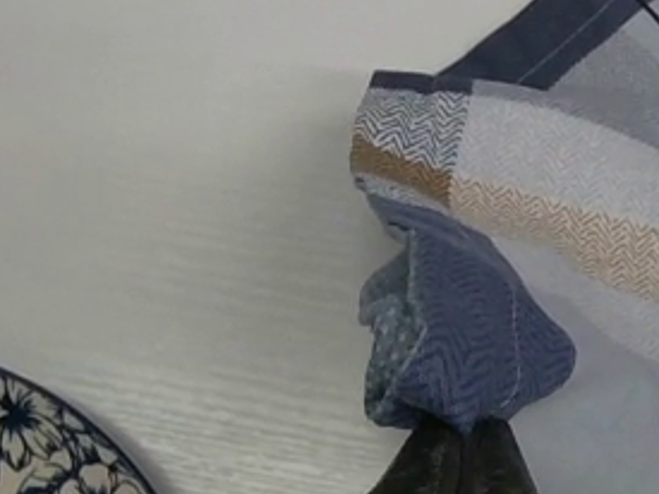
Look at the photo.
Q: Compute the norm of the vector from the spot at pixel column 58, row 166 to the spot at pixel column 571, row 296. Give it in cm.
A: distance from the spot at pixel column 58, row 166 to the spot at pixel column 571, row 296 is roughly 17.9 centimeters
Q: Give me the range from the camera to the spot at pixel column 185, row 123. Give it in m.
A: The range from the camera to the spot at pixel column 185, row 123 is 0.345 meters.
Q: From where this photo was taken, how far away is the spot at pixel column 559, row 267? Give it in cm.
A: Looking through the camera, the spot at pixel column 559, row 267 is about 29.6 centimeters away.
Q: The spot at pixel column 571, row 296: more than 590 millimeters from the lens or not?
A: No
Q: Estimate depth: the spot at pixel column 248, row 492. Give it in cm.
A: The range from the camera to the spot at pixel column 248, row 492 is 30.2 centimeters.
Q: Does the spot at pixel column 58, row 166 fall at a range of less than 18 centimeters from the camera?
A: No
